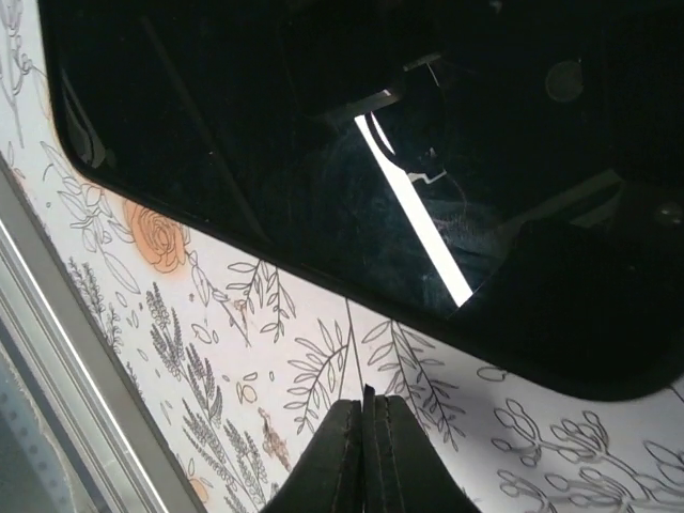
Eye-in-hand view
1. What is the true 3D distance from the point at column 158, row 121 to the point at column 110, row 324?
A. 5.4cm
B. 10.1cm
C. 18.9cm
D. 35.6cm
B
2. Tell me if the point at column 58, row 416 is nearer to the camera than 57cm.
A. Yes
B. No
A
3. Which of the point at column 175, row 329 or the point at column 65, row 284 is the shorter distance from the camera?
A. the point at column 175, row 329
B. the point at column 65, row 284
A
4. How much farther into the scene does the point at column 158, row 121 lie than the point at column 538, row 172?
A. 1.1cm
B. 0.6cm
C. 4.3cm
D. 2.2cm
C
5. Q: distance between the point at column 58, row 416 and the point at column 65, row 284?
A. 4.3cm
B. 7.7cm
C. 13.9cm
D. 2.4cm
B
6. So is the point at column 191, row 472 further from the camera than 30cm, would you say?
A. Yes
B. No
B
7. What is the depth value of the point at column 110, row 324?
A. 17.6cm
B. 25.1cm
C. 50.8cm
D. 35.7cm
A
